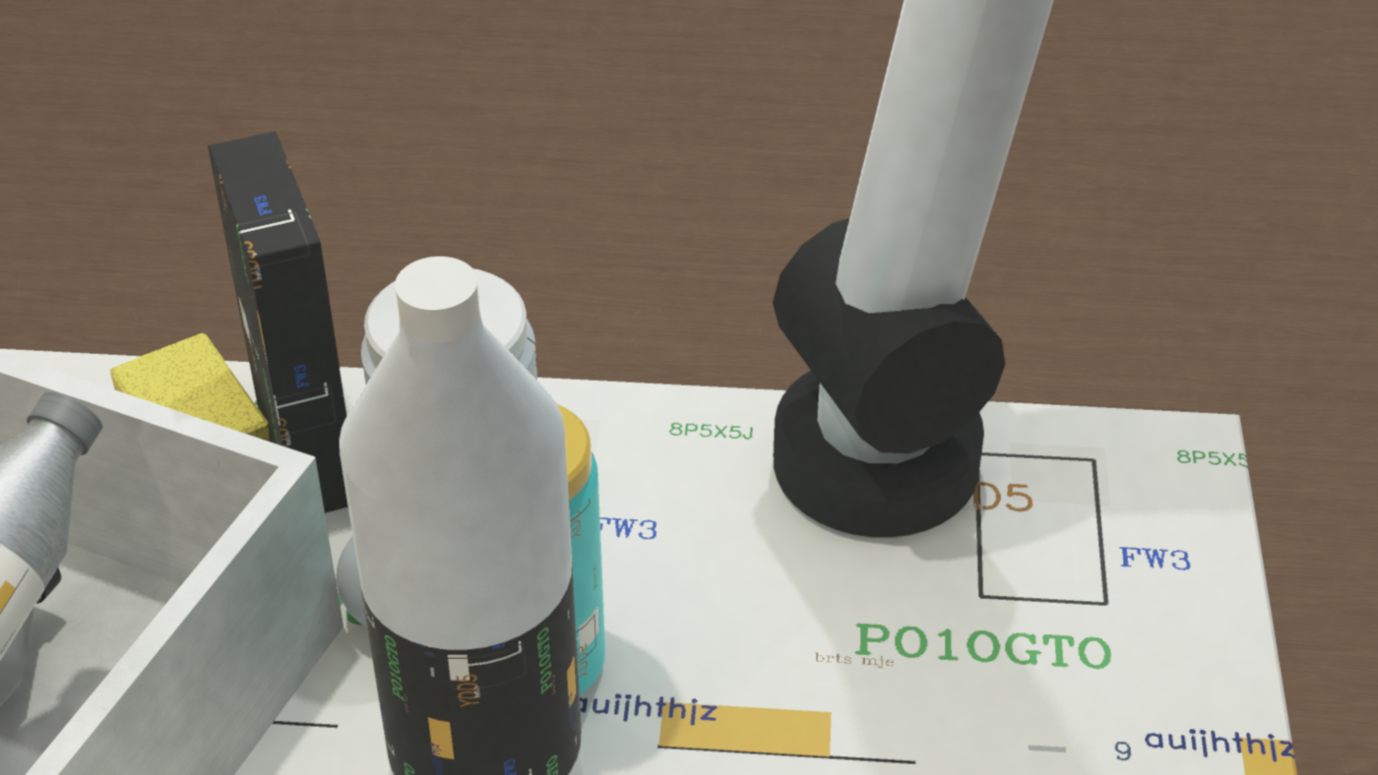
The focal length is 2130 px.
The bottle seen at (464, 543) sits 81 cm from the camera.
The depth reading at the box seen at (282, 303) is 102 cm.
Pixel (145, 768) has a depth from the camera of 92 cm.
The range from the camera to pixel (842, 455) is 110 cm.
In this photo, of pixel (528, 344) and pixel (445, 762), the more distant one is pixel (528, 344).
